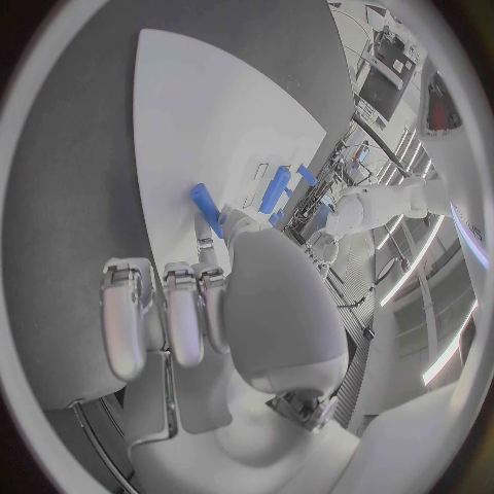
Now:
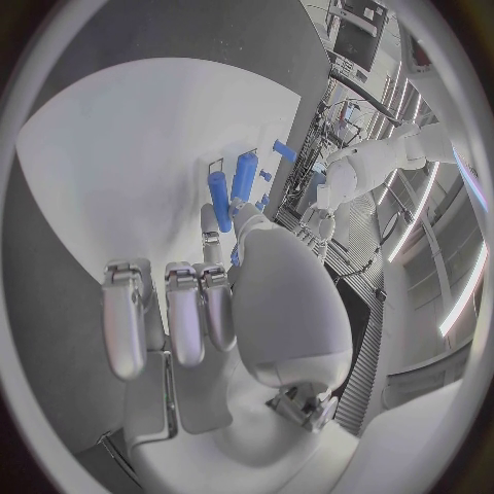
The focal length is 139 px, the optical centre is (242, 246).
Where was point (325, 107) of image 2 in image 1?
[343, 146]
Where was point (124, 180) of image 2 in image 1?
[205, 145]
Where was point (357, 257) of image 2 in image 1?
[351, 292]
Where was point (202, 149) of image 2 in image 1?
[256, 151]
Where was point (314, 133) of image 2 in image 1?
[329, 167]
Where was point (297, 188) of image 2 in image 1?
[305, 214]
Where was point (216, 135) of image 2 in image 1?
[267, 144]
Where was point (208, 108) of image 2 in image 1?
[269, 122]
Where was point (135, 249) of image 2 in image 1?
[186, 209]
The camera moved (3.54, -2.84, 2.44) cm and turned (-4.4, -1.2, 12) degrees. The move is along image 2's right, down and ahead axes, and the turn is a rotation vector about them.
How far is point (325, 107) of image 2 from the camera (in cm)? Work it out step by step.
Match in image 1: (343, 146)
Lens distortion: too large to triangulate
Estimated depth ≈ 43.3 cm
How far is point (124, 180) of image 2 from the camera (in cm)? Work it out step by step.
Match in image 1: (205, 145)
Lens distortion: too large to triangulate
Estimated depth ≈ 6.5 cm
